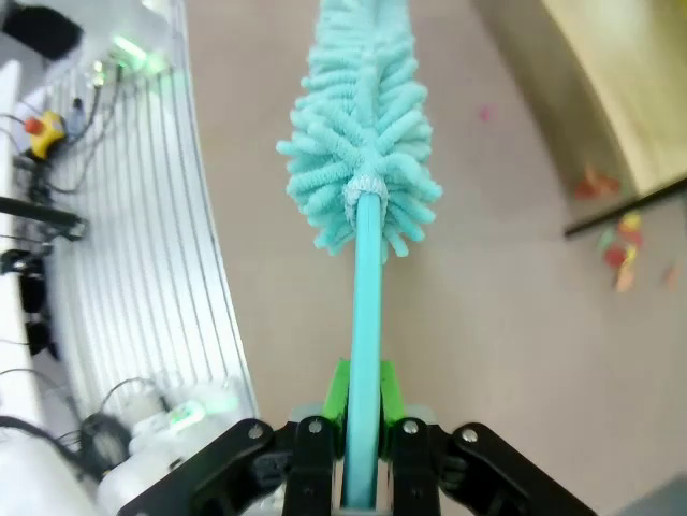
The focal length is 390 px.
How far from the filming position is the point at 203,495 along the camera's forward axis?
7.8 centimetres

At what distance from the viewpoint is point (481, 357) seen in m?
0.385

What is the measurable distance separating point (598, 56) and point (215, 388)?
2.482 feet

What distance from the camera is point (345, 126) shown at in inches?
6.11

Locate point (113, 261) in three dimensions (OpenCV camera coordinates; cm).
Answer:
(-44.5, -1.7, 70.0)

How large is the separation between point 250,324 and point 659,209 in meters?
0.507

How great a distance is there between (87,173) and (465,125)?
0.755m

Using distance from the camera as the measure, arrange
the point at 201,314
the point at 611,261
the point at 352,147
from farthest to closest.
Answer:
the point at 201,314
the point at 611,261
the point at 352,147

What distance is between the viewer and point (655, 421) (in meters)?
0.311

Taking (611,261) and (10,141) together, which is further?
(10,141)

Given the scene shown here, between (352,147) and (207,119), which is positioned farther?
(207,119)

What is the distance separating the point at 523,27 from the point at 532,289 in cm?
32.3

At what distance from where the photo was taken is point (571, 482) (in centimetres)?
33.8

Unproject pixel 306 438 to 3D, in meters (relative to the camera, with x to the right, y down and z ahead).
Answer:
(-0.008, 0.045, 0.098)

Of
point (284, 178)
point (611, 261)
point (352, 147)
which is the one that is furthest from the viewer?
point (284, 178)

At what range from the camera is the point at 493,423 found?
0.374 metres

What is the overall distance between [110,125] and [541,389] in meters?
0.896

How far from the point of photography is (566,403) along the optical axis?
352mm

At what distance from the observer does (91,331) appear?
0.711 meters

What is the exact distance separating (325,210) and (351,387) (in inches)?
3.03

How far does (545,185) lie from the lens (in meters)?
0.373

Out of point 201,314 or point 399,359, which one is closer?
point 399,359

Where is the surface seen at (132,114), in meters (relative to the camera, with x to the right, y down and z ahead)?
(-0.420, -0.322, 0.692)
